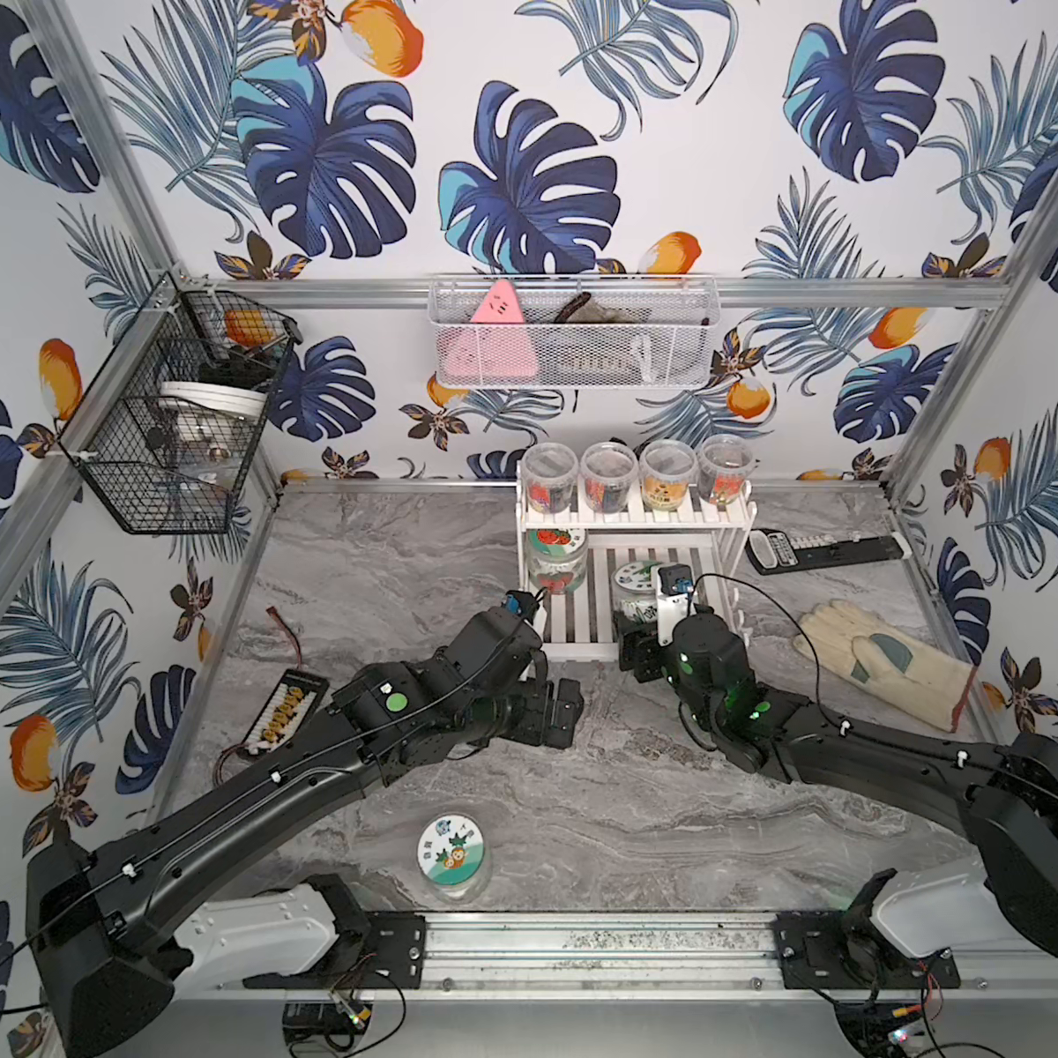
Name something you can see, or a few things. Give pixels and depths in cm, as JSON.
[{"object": "clear jar", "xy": [668, 468], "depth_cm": 79.2}, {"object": "white bowl in basket", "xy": [221, 405], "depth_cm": 80.9}, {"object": "black remote control", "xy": [767, 550], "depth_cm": 113.7}]
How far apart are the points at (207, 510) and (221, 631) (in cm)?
39.4
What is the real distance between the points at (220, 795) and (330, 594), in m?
0.67
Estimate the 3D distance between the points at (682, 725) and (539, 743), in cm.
19.3
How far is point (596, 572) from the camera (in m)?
0.96
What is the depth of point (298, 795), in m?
0.45
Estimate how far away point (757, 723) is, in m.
0.65
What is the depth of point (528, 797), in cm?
88.0
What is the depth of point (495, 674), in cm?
55.3
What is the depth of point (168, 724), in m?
0.96
